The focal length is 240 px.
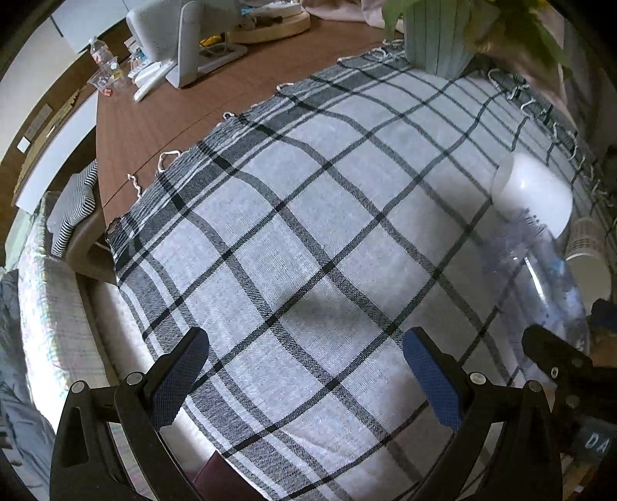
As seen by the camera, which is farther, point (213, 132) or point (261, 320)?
point (213, 132)

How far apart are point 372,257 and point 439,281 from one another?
54 millimetres

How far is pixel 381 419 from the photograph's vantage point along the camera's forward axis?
0.425ft

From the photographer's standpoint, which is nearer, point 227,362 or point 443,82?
point 227,362

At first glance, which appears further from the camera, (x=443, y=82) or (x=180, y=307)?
(x=443, y=82)

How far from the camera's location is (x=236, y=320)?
0.158m

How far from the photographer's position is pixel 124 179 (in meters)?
0.221

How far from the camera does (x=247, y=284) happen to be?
0.164 metres

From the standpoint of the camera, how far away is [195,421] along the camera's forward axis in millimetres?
137

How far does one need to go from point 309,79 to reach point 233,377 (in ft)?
1.051

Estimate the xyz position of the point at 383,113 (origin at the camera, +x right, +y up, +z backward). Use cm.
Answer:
(8.0, 15.1, -19.9)

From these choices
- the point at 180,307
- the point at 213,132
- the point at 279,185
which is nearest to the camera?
the point at 180,307

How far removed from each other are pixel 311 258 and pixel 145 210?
175 mm

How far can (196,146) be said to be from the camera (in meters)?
0.211

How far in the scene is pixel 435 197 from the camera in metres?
0.170

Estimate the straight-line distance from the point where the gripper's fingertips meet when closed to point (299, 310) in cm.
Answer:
2.6

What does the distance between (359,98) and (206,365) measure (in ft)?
0.958

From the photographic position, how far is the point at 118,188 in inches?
8.60

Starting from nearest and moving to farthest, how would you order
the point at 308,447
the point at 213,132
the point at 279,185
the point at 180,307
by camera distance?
the point at 308,447 < the point at 180,307 < the point at 279,185 < the point at 213,132

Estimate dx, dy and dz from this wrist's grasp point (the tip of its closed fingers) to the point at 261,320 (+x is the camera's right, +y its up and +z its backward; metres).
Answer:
(-0.030, -0.005, -0.026)

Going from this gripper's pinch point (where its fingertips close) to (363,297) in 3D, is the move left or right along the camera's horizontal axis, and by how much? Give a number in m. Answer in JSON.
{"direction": "right", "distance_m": 0.039}

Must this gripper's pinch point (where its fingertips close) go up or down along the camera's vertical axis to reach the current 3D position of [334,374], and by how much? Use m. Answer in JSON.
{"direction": "down", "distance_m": 0.039}

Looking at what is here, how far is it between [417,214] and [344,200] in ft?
0.191

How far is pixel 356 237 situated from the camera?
16.7cm

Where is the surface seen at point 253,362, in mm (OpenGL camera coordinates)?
(-35, -69, -149)

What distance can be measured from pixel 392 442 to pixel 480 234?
0.176 meters

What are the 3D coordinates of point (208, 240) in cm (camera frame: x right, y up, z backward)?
(-7.7, 1.7, -17.7)
